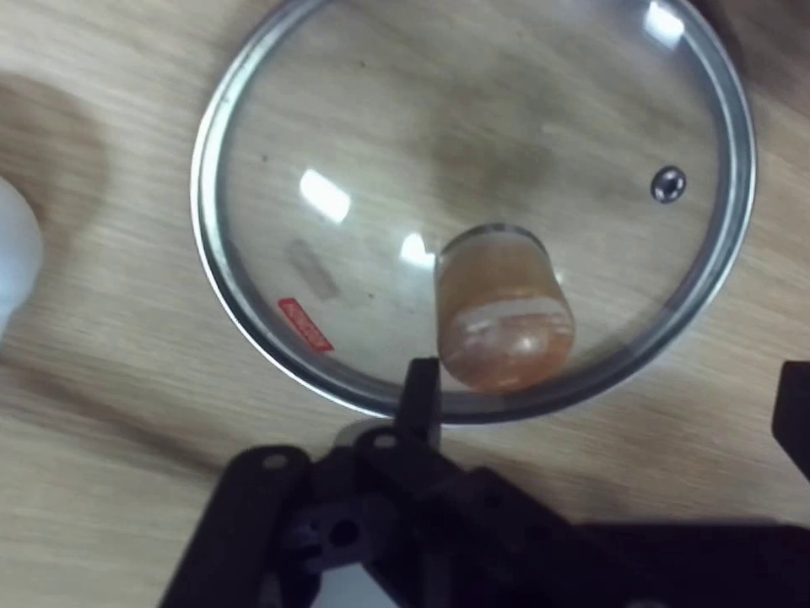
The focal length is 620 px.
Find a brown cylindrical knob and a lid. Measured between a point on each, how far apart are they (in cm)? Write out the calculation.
Brown cylindrical knob: at (507, 330), depth ≈ 17.5 cm
Lid: at (417, 119), depth ≈ 18.8 cm
Difference in the image plane ≈ 6.9 cm
Depth difference = 18.8 - 17.5 = 1.3 cm
Total distance = √(difference in the image plane² + depth difference²) = √(6.9² + 1.3²) = 7.0 cm
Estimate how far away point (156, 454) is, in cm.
26.1
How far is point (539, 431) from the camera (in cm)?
28.5
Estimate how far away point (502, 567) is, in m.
0.08
